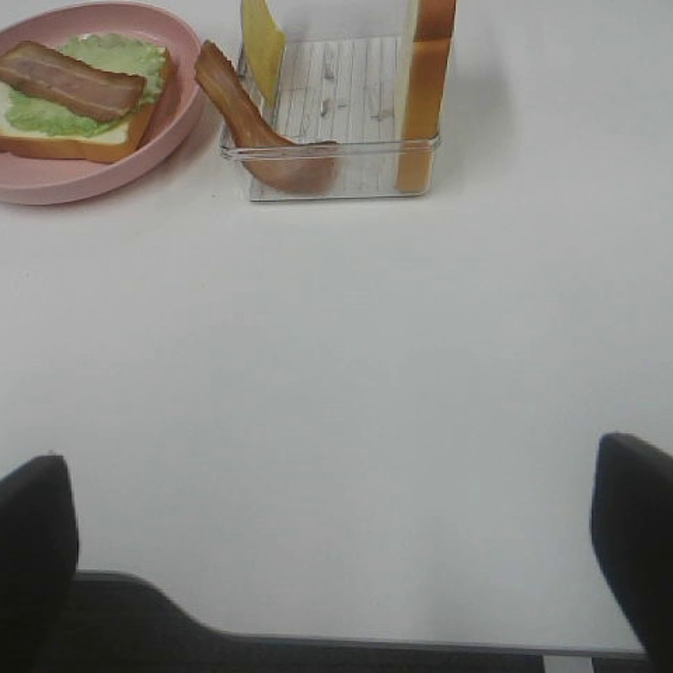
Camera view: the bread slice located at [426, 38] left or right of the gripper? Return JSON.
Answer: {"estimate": "right"}
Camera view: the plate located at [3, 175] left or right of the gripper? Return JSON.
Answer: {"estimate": "left"}
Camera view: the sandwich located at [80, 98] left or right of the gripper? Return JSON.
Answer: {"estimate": "left"}
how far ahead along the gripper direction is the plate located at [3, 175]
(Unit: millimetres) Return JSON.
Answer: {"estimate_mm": 393}
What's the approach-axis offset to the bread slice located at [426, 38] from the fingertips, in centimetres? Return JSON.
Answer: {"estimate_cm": 28.1}
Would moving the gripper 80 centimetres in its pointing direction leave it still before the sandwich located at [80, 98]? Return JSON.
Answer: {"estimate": false}
